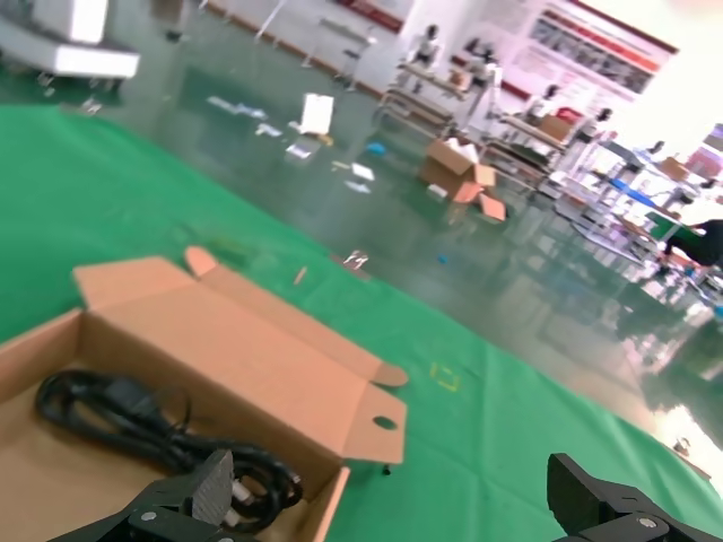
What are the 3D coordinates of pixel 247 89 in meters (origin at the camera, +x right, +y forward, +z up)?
(-1.194, 4.536, 1.896)

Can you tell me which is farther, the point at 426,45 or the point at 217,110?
the point at 426,45

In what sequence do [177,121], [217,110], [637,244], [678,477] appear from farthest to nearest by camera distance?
[637,244] → [217,110] → [177,121] → [678,477]

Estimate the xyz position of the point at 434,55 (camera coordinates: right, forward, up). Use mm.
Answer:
(1028, 6435, 3187)

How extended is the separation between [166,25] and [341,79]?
2604 millimetres

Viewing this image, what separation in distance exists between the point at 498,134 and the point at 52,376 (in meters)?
6.966

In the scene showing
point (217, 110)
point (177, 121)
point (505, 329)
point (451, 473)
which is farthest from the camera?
point (217, 110)

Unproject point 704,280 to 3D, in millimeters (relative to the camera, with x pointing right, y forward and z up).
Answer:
(4418, 5681, -89)

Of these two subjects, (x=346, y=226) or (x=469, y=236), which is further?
(x=469, y=236)

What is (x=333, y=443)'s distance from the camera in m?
0.350

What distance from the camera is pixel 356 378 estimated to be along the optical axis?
494mm

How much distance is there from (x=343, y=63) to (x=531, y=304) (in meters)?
5.135

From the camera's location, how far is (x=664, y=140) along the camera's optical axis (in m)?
6.127

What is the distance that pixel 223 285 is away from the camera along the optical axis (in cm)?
52.8

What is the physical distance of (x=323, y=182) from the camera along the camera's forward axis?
3.367 meters

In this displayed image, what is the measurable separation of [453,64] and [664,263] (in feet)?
13.257

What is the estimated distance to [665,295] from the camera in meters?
5.410

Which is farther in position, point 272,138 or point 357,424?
point 272,138

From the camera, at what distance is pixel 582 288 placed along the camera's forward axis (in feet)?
13.764

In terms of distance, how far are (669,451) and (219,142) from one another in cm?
309.1

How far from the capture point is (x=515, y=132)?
6.477 meters

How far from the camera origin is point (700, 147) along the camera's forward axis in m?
6.028

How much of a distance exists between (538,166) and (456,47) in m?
2.112
